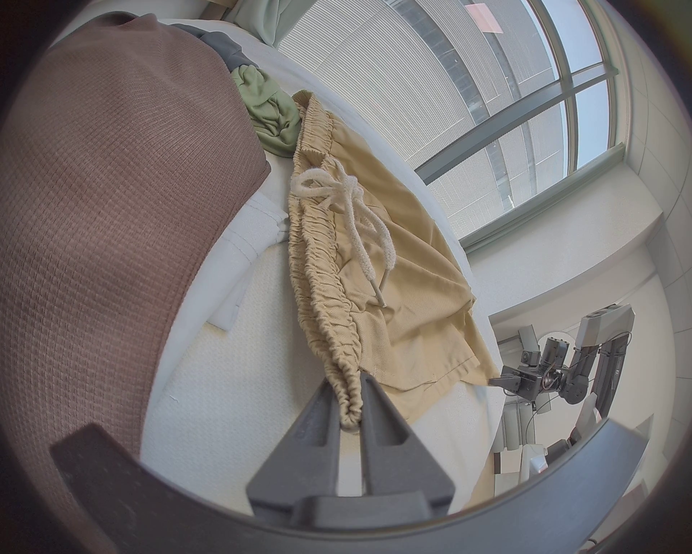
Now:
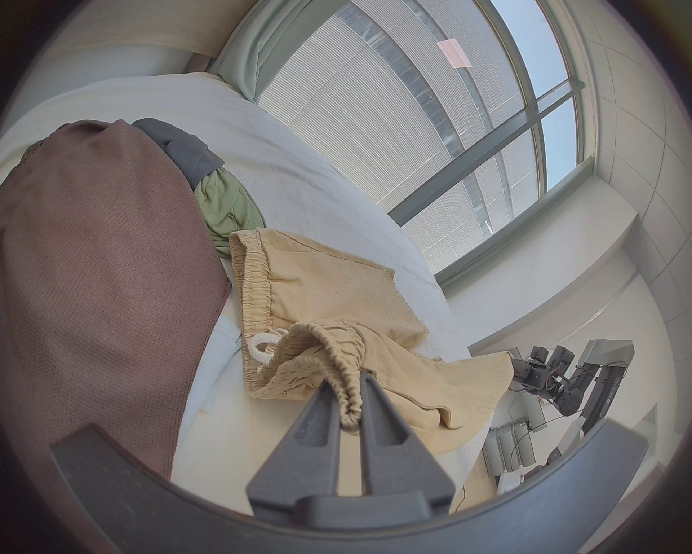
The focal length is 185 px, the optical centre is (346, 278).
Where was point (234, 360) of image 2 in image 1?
[273, 253]
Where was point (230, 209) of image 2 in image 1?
[271, 95]
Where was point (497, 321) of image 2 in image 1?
[510, 298]
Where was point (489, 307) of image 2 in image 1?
[503, 282]
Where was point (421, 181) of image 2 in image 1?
[445, 144]
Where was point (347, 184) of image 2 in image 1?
[370, 137]
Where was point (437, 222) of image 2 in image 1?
[458, 189]
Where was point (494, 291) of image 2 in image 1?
[509, 267]
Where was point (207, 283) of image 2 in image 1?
[243, 148]
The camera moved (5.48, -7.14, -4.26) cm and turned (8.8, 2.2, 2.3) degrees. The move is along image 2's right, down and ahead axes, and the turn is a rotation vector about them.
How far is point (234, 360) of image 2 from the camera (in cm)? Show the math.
Same point in image 1: (273, 253)
Lens distortion: too large to triangulate
Depth by eye ≈ 14.9 cm
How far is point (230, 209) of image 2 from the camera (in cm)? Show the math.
Same point in image 1: (271, 95)
Lens distortion: too large to triangulate
Depth by eye ≈ 19.5 cm
